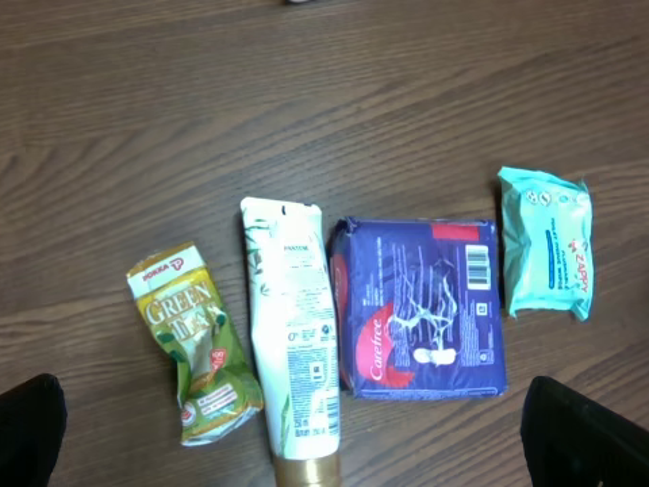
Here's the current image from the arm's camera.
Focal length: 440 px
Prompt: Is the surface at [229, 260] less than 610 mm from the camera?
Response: Yes

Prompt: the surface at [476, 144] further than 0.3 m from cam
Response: Yes

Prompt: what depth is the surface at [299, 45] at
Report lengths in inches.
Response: The camera is 15.3 in from the surface at [299, 45].

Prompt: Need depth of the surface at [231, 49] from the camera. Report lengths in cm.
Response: That's 37.6 cm.

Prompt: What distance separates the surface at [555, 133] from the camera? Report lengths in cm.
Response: It's 43.2 cm away.

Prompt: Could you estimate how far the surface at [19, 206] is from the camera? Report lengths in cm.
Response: Roughly 32.0 cm.

